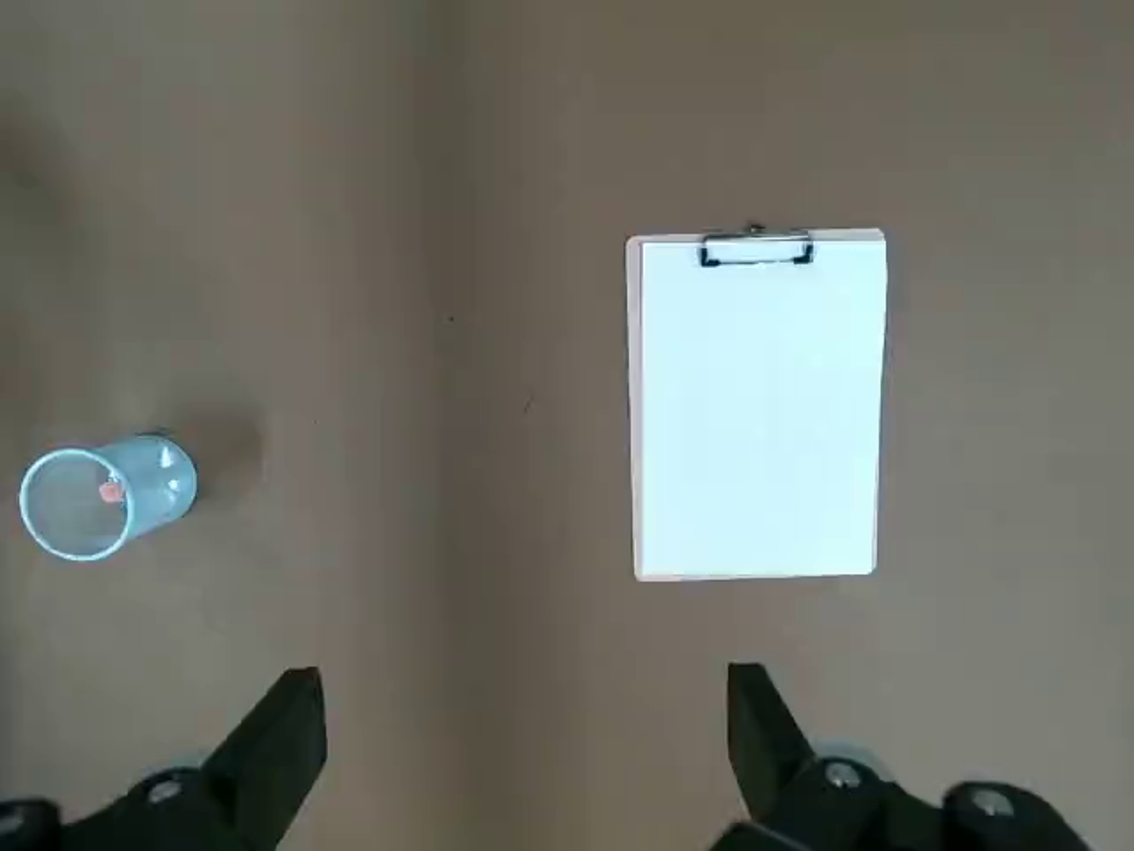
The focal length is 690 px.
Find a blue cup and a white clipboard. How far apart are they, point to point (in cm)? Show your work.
Blue cup: at (98, 502), depth ≈ 58.2 cm
White clipboard: at (757, 408), depth ≈ 60.9 cm
Gap in the image plane ≈ 57.5 cm
Depth gap = 60.9 - 58.2 = 2.7 cm
Straight-line distance = √(gap in the image plane² + depth gap²) = √(57.5² + 2.7²) = 57.6 cm
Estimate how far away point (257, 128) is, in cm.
58.1
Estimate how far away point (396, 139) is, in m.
0.581
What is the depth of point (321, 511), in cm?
62.7
